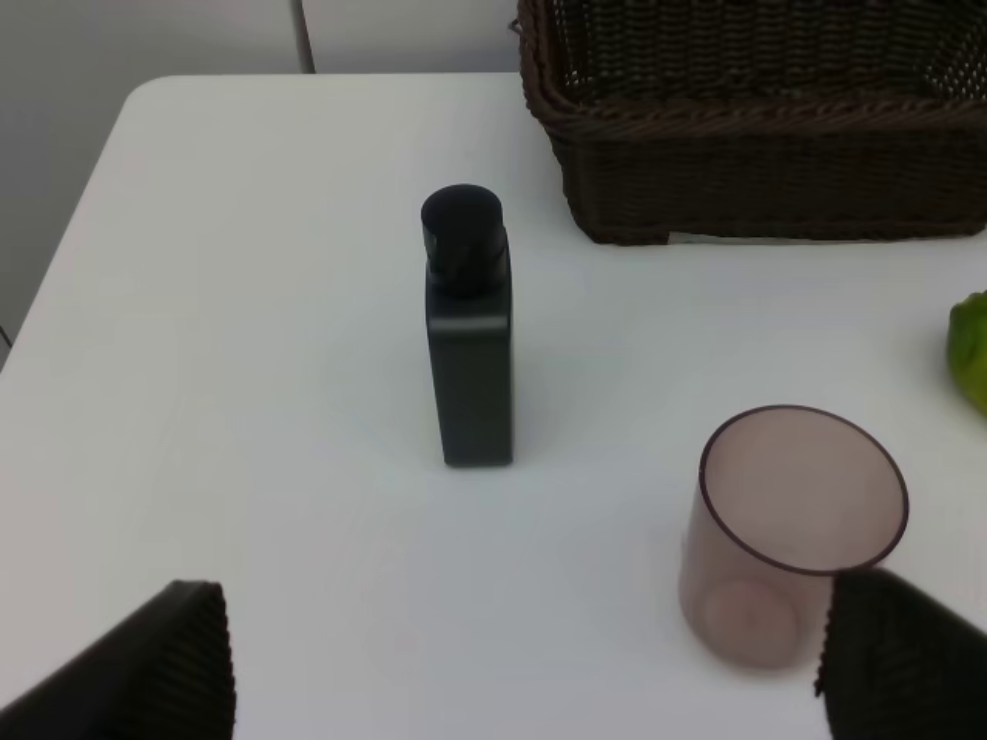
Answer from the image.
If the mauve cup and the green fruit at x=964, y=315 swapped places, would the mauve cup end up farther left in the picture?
no
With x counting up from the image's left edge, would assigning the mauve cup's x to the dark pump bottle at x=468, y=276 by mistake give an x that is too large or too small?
too large
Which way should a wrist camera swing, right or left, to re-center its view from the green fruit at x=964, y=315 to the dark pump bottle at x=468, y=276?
left
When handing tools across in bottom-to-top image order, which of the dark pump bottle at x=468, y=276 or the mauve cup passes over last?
the dark pump bottle
